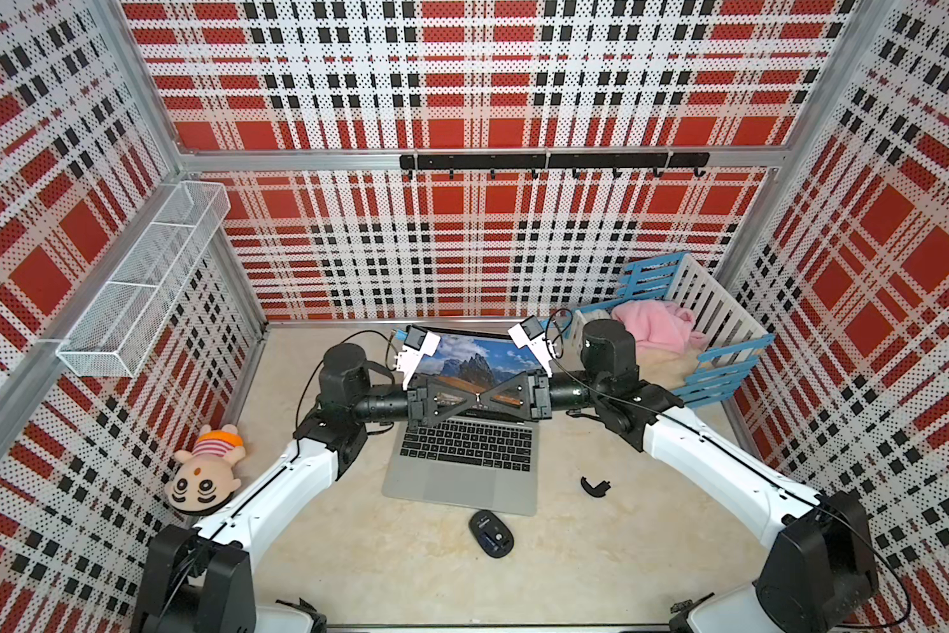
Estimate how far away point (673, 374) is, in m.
1.016
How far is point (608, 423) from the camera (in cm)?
61.6
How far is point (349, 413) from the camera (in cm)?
63.1
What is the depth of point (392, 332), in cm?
67.5
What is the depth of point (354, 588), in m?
0.827
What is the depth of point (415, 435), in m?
1.010
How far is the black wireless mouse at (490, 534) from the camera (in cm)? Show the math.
Real size ≈ 9.6 cm
Opposite edges: (471, 515), (509, 552)
Size in the image = √((509 - 471)² + (552 - 515)²) = 53 px
Focal length ≈ 470 px
Depth = focal length × real size / size in the image = 470 × 9.6 / 53 = 85.1 cm
